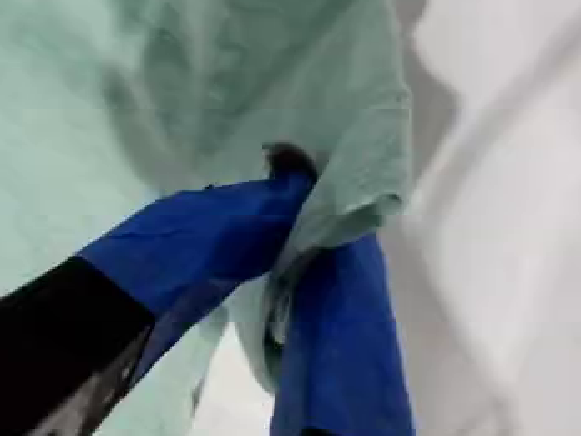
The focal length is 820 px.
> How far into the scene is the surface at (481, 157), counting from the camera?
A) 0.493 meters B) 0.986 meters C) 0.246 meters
C) 0.246 meters
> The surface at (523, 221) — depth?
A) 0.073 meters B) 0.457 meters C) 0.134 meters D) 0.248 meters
D) 0.248 meters
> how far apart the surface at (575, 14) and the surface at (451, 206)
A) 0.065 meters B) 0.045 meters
A) 0.065 meters
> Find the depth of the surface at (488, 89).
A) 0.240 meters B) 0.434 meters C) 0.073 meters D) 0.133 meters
A) 0.240 meters
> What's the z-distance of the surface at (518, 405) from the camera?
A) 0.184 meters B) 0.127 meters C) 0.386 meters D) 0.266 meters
D) 0.266 meters
